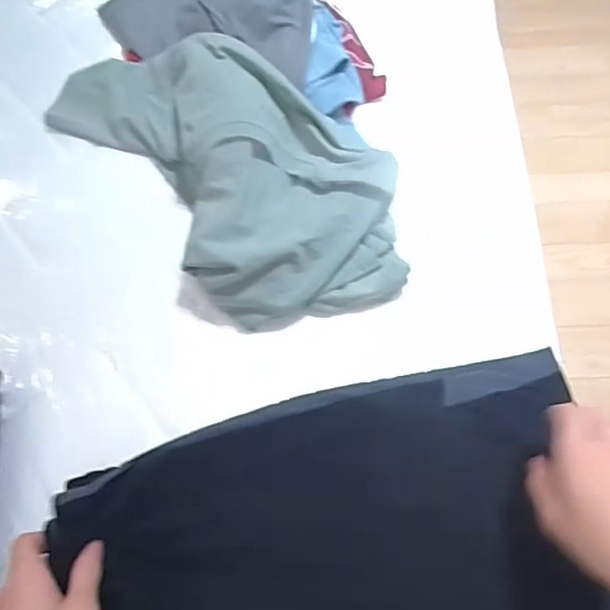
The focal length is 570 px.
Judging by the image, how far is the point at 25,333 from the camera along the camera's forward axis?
0.57m

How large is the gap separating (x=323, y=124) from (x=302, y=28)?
13.9 centimetres

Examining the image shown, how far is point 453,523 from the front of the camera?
0.46 m

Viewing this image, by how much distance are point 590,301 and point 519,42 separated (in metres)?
0.60

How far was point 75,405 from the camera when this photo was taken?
0.54 m

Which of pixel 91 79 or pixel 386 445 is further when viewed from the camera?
pixel 91 79

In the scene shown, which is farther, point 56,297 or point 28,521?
point 56,297

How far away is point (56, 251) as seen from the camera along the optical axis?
2.005 ft

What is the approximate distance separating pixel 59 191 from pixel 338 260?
0.34m

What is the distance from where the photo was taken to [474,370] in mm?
529

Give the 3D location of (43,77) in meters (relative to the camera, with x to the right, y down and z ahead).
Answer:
(-0.331, -0.287, 0.723)

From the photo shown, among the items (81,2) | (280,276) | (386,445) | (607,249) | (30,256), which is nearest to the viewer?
(386,445)

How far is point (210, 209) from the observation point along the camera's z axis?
0.55m

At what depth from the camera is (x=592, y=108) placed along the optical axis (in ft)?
4.22

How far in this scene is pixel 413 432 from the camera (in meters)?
0.49

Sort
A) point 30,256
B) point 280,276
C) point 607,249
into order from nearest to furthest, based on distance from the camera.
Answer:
1. point 280,276
2. point 30,256
3. point 607,249

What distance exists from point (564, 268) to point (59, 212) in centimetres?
96.1

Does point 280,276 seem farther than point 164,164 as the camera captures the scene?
No

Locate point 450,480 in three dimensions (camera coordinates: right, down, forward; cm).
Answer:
(12.0, 14.5, 47.0)

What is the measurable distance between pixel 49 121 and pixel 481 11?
59.4 centimetres

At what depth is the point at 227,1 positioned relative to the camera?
24.53 inches

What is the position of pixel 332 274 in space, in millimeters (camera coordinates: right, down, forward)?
(27, -30, 555)

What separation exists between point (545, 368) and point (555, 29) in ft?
3.50
